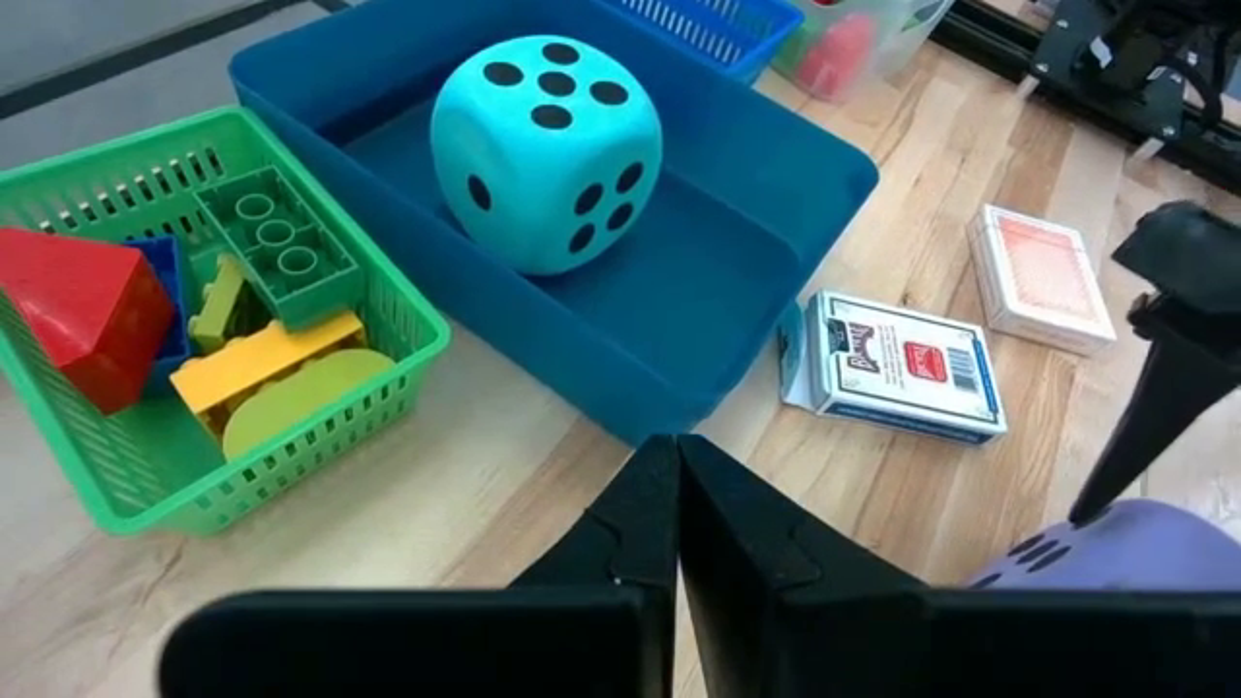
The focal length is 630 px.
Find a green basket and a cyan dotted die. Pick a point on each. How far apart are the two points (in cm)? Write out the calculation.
Green basket: at (109, 192), depth ≈ 24.8 cm
Cyan dotted die: at (545, 119), depth ≈ 25.1 cm
Offset in the image plane ≈ 17.7 cm
Depth offset = 25.1 − 24.8 = 0.3 cm
Distance = √(offset in the image plane² + depth offset²) = √(17.7² + 0.3²) = 17.7 cm
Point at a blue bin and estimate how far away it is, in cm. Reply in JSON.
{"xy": [640, 330], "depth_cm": 31.2}
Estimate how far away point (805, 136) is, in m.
0.334
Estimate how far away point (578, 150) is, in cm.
25.2
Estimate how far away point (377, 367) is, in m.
0.234
